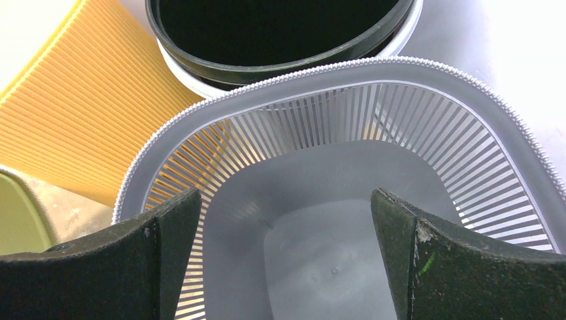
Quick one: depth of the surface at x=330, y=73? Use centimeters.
19.0 centimeters
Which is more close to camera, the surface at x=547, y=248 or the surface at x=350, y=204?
the surface at x=547, y=248
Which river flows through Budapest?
The Danube
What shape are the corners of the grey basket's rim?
Rounded
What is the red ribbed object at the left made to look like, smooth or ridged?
Ridged, but it's yellow-orange, not red
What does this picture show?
An empty grey basket with slatted sides sits between two dark gripper fingers, with a black round-edged container, a ribbed yellow-orange object and part of a green item around it.
